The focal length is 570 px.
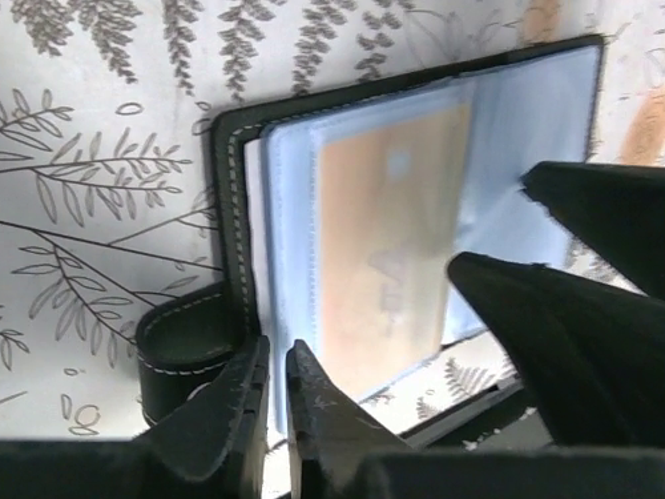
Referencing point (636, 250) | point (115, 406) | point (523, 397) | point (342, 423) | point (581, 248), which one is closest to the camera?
point (342, 423)

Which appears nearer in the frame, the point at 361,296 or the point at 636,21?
the point at 361,296

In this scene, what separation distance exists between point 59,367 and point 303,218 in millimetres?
66

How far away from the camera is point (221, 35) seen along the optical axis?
11.8 centimetres

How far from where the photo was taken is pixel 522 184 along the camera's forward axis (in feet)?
0.683

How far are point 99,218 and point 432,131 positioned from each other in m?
0.095

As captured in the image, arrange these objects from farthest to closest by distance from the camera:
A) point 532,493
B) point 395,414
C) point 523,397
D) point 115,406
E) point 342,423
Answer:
point 523,397 > point 395,414 > point 115,406 > point 342,423 > point 532,493

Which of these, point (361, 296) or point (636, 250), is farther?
point (636, 250)

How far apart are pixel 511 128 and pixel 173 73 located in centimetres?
11.9

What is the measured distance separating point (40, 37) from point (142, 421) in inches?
3.64

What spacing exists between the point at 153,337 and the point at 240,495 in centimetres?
6.7

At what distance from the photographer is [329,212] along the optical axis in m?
0.145

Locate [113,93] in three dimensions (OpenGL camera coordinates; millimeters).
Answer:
(-42, 30, -107)

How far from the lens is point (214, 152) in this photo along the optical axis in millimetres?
124

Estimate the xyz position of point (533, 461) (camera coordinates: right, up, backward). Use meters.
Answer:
(0.012, -0.012, -0.034)

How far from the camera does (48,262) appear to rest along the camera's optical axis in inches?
4.34

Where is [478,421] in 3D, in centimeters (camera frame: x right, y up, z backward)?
(6.9, -8.2, -27.6)

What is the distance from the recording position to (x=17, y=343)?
112 millimetres

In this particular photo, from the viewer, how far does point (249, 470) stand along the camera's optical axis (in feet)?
0.282

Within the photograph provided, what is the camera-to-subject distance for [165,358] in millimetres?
129

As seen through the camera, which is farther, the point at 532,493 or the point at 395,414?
the point at 395,414

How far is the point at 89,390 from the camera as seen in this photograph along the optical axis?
127 mm

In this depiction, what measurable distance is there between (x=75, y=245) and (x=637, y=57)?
0.225 metres
